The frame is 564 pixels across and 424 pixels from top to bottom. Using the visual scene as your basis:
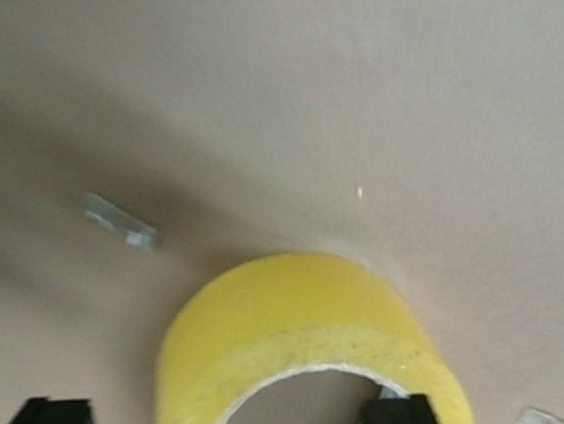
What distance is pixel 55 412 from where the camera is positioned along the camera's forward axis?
142 millimetres

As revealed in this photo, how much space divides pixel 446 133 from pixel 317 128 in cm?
5.0

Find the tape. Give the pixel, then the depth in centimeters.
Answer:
(310,412), 30.2 centimeters

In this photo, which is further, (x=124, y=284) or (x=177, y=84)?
(x=124, y=284)

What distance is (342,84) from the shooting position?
0.821 feet

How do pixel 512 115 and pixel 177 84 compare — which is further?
pixel 512 115

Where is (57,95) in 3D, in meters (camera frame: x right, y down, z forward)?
(-0.076, -0.039, 0.235)

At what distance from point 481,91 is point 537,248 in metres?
0.075

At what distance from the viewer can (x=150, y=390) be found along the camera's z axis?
288 millimetres

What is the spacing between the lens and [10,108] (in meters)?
0.234

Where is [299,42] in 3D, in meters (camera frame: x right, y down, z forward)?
(0.006, -0.059, 0.242)

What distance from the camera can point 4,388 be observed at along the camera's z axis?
277 millimetres

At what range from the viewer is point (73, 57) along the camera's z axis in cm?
23.1

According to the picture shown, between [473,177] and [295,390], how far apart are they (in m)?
0.113

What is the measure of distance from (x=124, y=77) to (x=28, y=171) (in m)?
0.048

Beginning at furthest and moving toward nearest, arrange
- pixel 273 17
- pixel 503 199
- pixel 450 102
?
pixel 503 199 > pixel 450 102 > pixel 273 17

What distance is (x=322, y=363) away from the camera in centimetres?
23.3

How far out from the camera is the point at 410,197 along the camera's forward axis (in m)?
0.273
